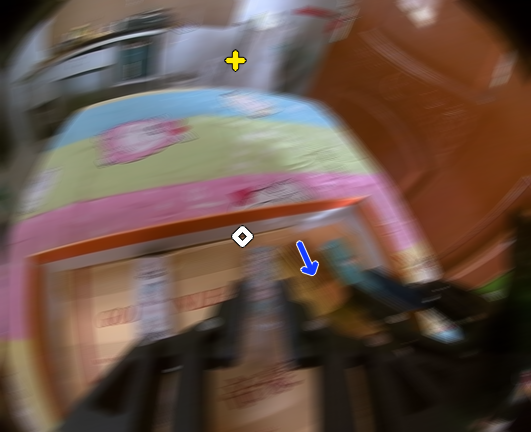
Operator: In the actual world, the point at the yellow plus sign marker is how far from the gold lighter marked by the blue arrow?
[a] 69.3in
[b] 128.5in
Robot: [a] 69.3in
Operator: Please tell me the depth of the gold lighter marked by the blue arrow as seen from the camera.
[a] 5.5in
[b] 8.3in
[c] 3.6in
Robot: [a] 5.5in
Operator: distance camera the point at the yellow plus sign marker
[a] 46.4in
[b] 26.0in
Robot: [a] 46.4in
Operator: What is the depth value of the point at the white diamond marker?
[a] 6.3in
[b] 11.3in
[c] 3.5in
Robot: [a] 6.3in
